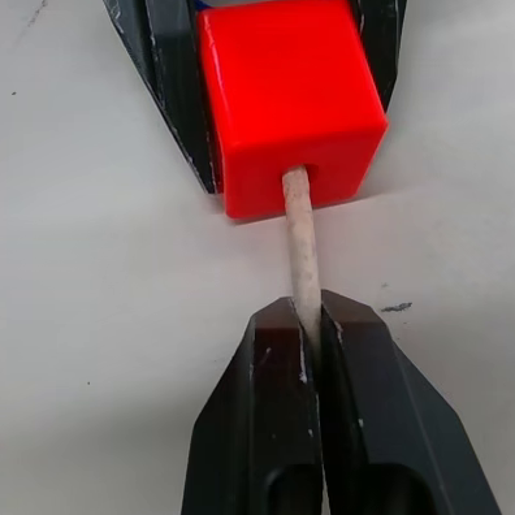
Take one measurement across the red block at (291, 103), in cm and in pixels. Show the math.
Real span ~ 2.9 cm
Endpoints: (213, 116), (375, 90)
Apparent span = sqrt((375 - 213)**2 + (116 - 90)**2) = 164 px
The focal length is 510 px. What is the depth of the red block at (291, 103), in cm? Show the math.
Depth = focal length * real span / apparent span = 510 * 2.9 / 164 = 9.0 cm
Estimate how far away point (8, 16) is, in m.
0.127
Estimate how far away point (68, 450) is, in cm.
9.4
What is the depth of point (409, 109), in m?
0.111
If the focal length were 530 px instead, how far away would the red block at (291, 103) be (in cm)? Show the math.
Depth = focal length * real span / apparent span = 530 * 2.9 / 164 = 9.4 cm
